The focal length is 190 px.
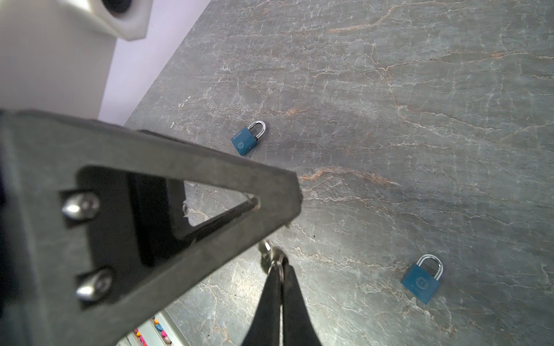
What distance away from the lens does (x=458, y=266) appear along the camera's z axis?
7.61 inches

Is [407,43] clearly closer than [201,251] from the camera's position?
No

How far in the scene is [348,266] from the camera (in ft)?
0.737

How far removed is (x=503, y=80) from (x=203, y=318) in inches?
18.63

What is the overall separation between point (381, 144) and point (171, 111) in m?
0.434

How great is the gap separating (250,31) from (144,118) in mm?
316

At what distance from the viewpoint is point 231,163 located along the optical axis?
0.208ft

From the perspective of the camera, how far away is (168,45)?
0.534 metres

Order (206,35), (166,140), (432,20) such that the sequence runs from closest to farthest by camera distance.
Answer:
(166,140) → (432,20) → (206,35)

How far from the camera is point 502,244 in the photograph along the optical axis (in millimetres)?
187

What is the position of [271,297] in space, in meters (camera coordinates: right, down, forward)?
(-0.003, 0.045, 0.071)

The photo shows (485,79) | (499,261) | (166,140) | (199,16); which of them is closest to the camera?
(166,140)

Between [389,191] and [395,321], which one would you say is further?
[389,191]

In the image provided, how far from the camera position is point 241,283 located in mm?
260

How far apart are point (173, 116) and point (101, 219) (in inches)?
17.25

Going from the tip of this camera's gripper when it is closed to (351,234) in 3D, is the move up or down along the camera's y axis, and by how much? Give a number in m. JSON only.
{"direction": "down", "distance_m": 0.027}

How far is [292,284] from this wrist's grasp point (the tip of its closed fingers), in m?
0.018

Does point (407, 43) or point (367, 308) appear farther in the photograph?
point (407, 43)

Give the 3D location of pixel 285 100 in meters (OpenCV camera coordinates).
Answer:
(0.010, -0.107, 0.338)

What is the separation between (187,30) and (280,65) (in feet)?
1.222

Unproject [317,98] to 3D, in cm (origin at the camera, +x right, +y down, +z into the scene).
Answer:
(6.1, -10.3, 31.6)

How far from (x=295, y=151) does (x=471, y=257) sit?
0.223 m

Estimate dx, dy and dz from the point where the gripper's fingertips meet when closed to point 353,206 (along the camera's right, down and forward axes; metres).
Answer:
(0.094, -0.004, 0.150)

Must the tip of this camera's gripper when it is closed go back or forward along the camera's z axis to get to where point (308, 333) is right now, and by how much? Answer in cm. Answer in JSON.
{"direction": "back", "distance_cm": 3.6}

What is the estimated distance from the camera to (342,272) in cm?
22.5

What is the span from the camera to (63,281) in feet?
0.163

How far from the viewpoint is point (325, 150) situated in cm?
28.2
